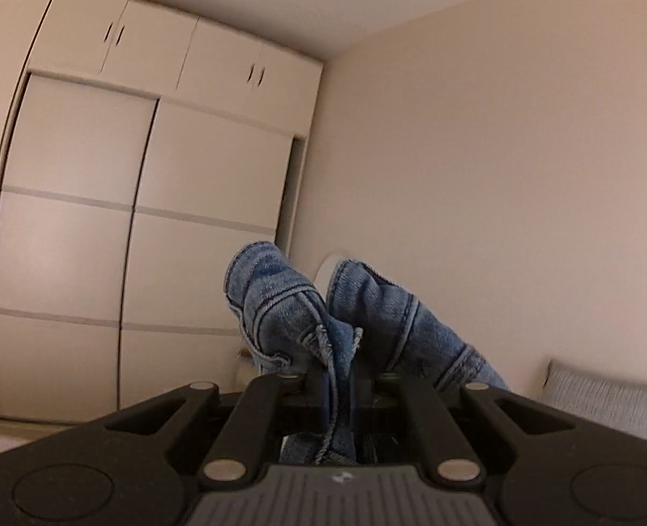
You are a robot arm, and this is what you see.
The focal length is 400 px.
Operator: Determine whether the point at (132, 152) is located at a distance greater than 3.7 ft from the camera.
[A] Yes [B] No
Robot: [A] Yes
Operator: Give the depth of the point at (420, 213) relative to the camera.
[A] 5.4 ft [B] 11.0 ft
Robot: [A] 5.4 ft
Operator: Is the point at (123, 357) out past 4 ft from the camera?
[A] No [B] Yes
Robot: [B] Yes
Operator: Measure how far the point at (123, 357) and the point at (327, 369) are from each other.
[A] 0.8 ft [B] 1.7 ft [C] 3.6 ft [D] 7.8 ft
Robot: [D] 7.8 ft
